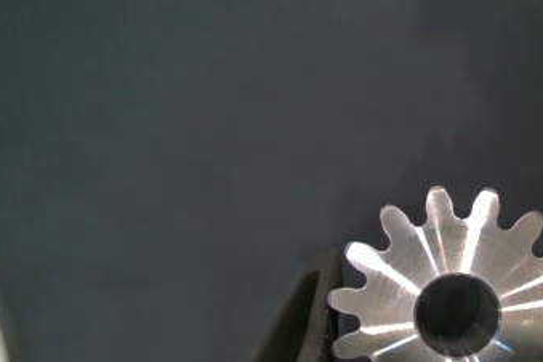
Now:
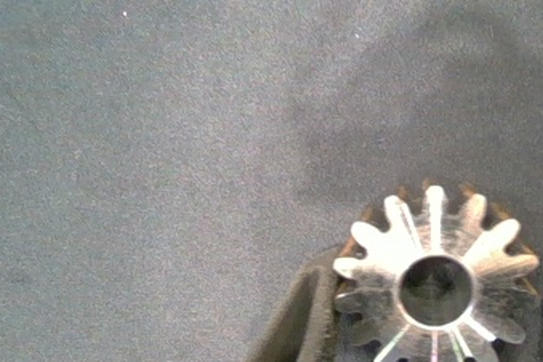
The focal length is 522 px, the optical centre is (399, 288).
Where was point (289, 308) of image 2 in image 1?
on the gripper
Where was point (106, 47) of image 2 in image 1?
out of view
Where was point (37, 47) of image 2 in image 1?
out of view
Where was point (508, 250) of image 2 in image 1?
moved
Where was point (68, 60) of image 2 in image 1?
out of view
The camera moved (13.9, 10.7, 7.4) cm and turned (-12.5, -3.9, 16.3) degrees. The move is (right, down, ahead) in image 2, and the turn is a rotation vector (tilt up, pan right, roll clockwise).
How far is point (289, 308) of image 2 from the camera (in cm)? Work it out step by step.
Match in image 1: it moves with the camera, so can't triangulate
Depth by eye ≈ 9.8 cm
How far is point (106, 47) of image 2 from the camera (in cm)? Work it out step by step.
Match in image 1: out of view, so can't triangulate
Depth by eye ≈ 11.6 cm
